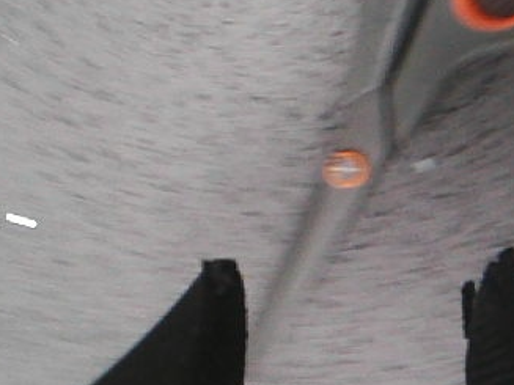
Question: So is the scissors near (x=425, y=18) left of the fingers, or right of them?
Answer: Right.

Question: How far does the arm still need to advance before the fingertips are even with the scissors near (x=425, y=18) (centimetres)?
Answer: About 10.8 centimetres.

